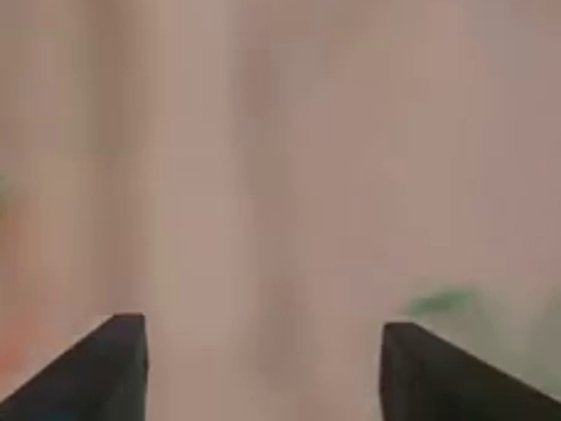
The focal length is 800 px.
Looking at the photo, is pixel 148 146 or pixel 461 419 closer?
pixel 461 419

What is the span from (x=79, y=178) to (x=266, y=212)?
0.069 meters

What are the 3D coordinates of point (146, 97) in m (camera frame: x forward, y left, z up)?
(0.285, 0.049, 0.041)

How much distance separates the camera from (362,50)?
0.916 ft

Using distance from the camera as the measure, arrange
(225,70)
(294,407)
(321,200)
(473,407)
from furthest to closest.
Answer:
1. (225,70)
2. (321,200)
3. (294,407)
4. (473,407)

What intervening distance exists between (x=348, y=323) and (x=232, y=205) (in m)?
0.055

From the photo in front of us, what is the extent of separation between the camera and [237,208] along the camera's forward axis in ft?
0.864

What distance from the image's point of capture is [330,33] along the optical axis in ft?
0.930

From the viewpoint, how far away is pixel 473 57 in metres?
0.271

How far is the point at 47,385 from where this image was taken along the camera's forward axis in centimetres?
7.9

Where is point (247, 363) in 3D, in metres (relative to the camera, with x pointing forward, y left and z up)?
(0.244, 0.011, -0.046)

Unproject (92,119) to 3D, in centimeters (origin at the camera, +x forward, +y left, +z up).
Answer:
(28.5, 6.9, 3.3)

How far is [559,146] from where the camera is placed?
0.256 meters

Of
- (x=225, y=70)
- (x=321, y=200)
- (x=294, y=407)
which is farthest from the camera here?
(x=225, y=70)

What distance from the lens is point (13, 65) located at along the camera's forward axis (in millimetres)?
299

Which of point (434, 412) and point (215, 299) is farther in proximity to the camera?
point (215, 299)

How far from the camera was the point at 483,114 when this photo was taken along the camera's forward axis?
26.3 cm

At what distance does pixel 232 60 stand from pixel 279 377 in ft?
0.375

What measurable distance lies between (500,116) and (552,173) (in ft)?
0.080

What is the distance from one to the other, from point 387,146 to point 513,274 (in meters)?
0.056

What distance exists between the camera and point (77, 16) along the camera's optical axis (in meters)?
0.303

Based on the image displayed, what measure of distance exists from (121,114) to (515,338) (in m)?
0.151
